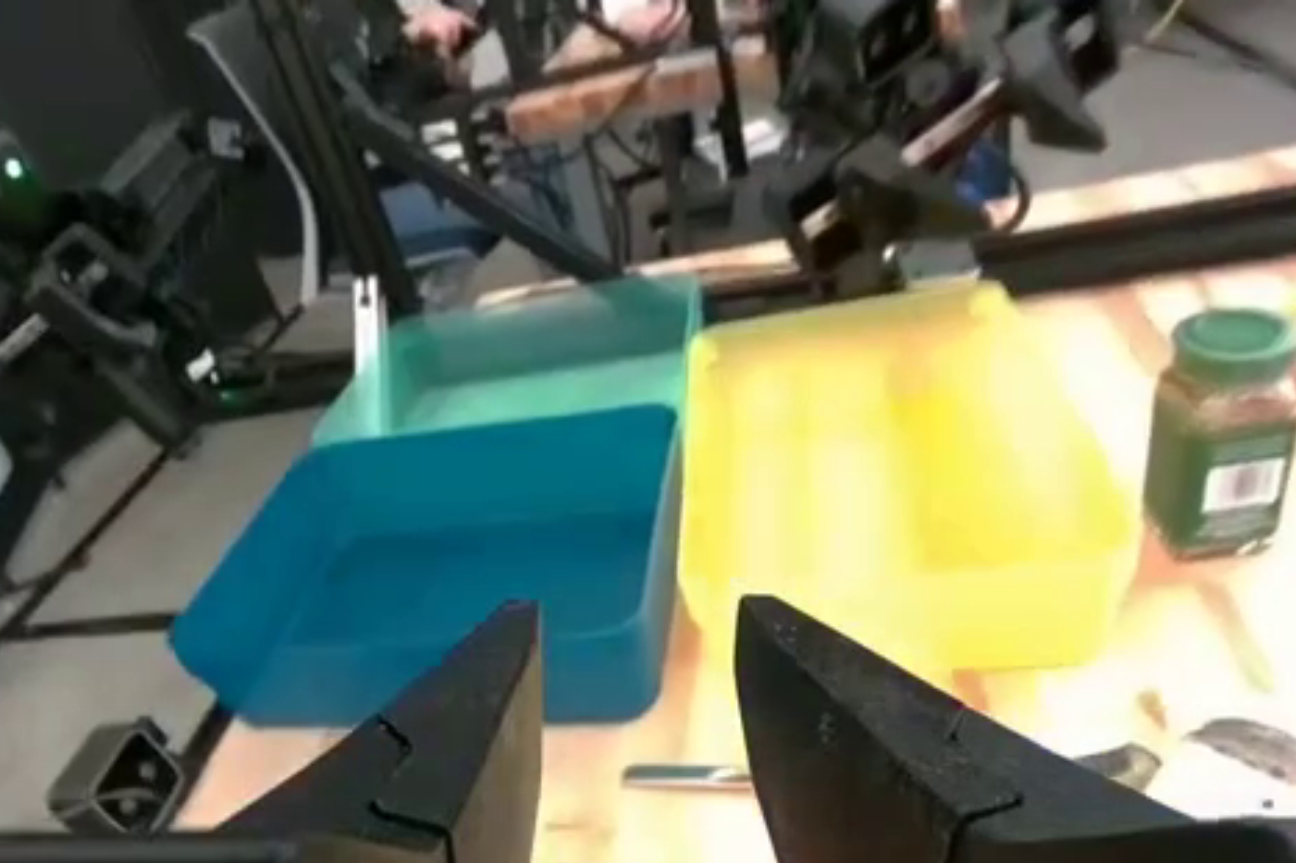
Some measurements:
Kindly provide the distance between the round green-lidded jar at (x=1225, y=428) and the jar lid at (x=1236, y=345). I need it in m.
0.035m
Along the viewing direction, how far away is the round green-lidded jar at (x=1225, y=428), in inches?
14.7in
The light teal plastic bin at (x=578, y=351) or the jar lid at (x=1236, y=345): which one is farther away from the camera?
the light teal plastic bin
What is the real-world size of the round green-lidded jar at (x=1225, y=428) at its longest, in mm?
111mm
